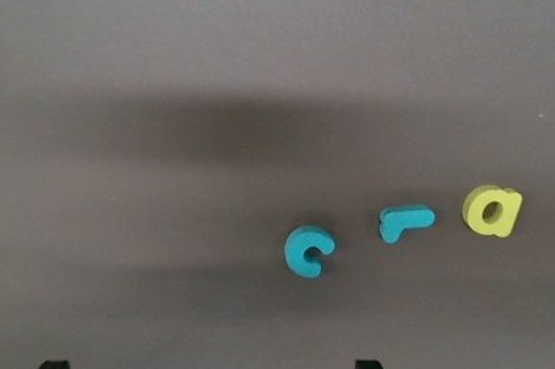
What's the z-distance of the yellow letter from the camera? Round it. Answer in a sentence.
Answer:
The camera is separated from the yellow letter by 25 cm.
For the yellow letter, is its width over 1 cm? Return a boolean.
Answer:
True
